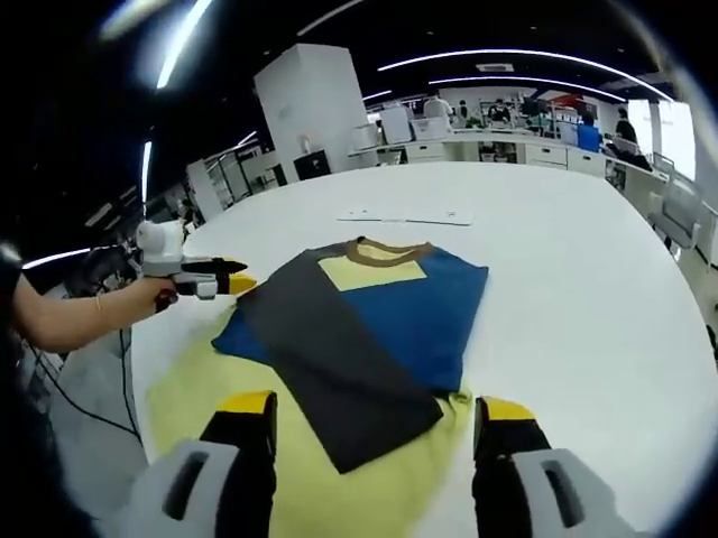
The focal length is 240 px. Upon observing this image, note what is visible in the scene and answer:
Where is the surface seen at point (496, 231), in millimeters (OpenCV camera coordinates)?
(195, -87, 326)

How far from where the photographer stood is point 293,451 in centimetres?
14.4

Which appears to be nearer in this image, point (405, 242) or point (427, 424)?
point (427, 424)

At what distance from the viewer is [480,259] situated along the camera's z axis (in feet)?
0.918

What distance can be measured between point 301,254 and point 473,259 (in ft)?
0.933

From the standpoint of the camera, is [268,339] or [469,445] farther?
[268,339]

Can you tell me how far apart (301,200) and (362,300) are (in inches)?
28.04

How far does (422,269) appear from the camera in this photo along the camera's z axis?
0.284 meters

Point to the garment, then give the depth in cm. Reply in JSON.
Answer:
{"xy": [359, 325], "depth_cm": 23.5}

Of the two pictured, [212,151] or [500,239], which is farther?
[212,151]

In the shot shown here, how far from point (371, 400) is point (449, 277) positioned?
0.526ft

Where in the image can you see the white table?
(583, 291)

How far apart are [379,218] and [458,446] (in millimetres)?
421

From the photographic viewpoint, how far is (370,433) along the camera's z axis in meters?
0.146

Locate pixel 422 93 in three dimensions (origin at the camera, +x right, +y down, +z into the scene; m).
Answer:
(1.271, -4.845, 4.354)

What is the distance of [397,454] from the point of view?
130 millimetres

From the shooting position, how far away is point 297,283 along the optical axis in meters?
0.330

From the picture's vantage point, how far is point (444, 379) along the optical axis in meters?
0.161

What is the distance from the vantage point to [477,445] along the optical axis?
0.246 feet
